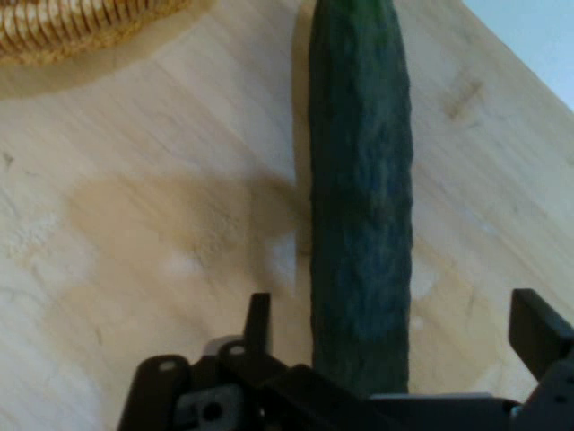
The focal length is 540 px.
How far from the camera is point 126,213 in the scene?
0.224m

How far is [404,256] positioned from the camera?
0.198m

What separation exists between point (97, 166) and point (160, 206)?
0.030 m

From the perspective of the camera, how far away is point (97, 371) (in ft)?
0.712

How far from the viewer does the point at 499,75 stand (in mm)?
242

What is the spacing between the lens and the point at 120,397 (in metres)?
0.217

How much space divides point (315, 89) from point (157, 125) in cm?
6.9

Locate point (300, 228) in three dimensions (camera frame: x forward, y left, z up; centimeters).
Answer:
(23.1, -0.5, -0.6)

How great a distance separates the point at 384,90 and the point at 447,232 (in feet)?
0.239

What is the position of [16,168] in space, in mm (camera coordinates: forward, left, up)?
(220, 109, 19)

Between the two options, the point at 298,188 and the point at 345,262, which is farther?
the point at 298,188

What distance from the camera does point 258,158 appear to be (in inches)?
9.11

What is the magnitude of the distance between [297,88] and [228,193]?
0.179 feet

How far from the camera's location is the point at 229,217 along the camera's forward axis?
0.229m

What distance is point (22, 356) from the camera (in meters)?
0.214

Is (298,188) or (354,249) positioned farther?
(298,188)

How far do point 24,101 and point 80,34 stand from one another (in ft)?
0.255

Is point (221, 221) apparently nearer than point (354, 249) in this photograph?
No

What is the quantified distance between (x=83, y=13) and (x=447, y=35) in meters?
0.157

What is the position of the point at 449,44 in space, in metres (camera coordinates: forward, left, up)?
(0.242, -0.072, 0.075)

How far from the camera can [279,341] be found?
227mm
